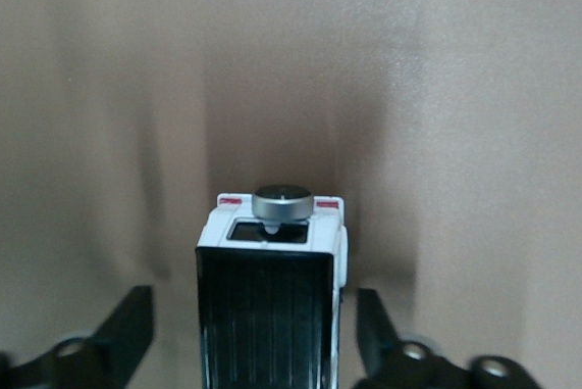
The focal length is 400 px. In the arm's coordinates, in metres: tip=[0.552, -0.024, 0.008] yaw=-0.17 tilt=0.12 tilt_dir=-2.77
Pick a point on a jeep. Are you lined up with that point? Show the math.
Jeep: at (269, 305)
Going straight down, the gripper lands at: (258, 302)
Error right in the image ≈ 0.010 m
Error up in the image ≈ 0.021 m
Image right, in the arm's axes = (cos(yaw), sin(yaw)) = (cos(-0.17), sin(-0.17)) = (0.986, -0.169)
Image up, in the arm's axes = (-sin(yaw), cos(yaw)) = (0.169, 0.986)
Move = error right * image right + error up * image up = 0.010 * (0.986, -0.169) + 0.021 * (0.169, 0.986) = (0.013, 0.019) m
Target = tip + move = (0.552, -0.024) + (0.013, 0.019) = (0.565, -0.005) m
Length of the move = sqrt(0.013^2 + 0.019^2) = 0.023 m
Lined up (within 0.02 m)? 0.023 >= 0.02, so no
